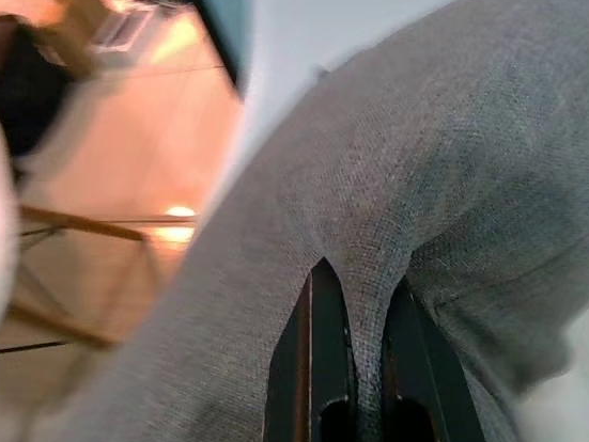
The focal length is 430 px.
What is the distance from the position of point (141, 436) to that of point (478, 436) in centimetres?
8.8

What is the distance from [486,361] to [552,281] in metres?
0.03

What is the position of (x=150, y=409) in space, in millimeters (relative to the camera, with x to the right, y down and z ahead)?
(-39, 51, 119)

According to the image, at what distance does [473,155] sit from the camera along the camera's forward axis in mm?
91

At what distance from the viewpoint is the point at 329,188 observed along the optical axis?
0.11 meters

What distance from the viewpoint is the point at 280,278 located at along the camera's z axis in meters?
0.12

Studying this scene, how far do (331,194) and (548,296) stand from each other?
0.07 metres

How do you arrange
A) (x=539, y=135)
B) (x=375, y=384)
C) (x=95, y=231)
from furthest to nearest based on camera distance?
(x=95, y=231)
(x=539, y=135)
(x=375, y=384)

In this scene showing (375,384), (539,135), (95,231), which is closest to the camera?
(375,384)

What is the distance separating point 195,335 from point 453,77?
0.10 metres

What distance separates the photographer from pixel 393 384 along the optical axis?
0.07 m

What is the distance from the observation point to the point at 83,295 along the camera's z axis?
89.4cm

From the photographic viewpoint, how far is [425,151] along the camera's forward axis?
0.09m

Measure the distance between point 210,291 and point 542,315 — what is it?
10.1 centimetres

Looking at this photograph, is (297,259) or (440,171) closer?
(440,171)

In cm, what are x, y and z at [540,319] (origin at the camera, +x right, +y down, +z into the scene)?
(7.3, 2.9, 12.5)

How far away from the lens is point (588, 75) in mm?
110

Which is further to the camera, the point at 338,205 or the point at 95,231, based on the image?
the point at 95,231

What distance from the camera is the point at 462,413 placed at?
65 mm

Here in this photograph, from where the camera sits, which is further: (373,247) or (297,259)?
(297,259)

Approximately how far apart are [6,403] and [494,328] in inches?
41.08

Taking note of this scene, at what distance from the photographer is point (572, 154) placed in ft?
0.35

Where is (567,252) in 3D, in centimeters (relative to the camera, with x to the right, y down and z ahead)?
(7.7, 0.9, 11.9)
